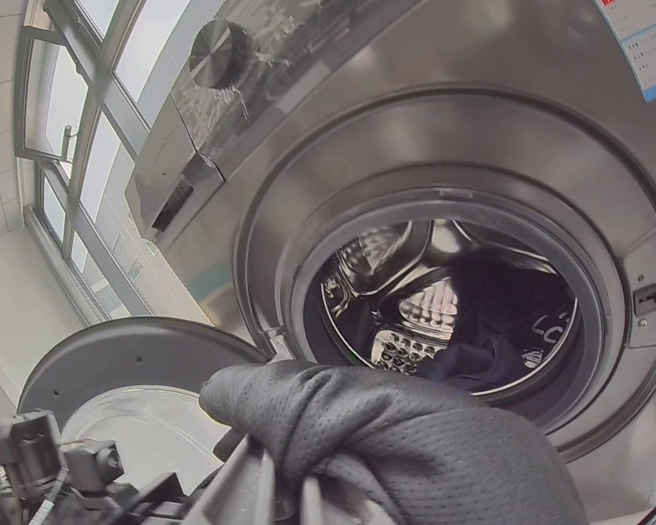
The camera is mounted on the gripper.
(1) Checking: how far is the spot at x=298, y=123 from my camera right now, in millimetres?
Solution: Close to 202 mm.
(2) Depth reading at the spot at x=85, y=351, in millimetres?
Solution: It's roughly 249 mm from the lens.
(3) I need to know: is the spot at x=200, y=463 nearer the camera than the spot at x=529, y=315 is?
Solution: Yes
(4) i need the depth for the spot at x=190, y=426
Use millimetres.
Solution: About 270 mm.
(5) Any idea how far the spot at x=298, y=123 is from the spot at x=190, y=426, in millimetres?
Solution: Close to 333 mm.
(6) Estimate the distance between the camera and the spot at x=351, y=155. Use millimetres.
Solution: The camera is 208 mm from the spot at x=351, y=155.
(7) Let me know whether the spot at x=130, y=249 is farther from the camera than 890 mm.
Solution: Yes
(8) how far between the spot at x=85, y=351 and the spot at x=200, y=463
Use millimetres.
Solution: 191 mm or so.
